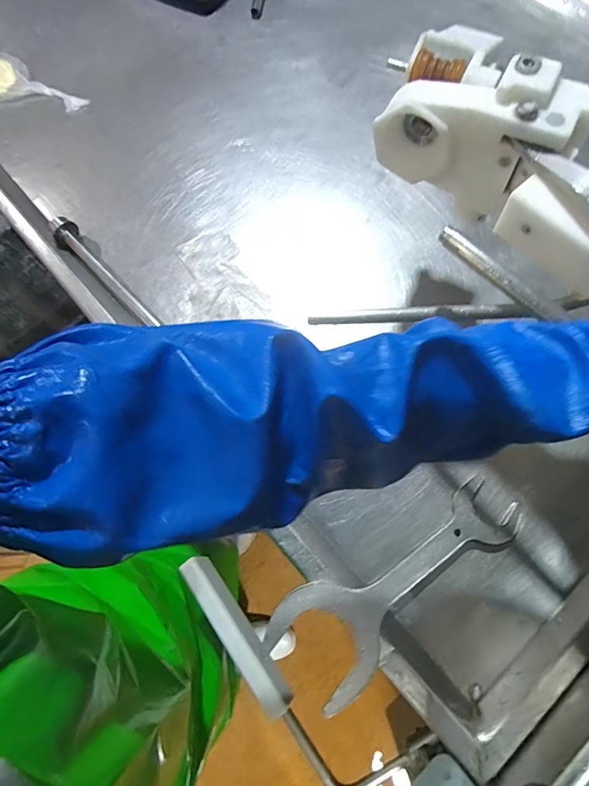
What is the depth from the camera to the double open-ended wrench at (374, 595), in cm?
55.1
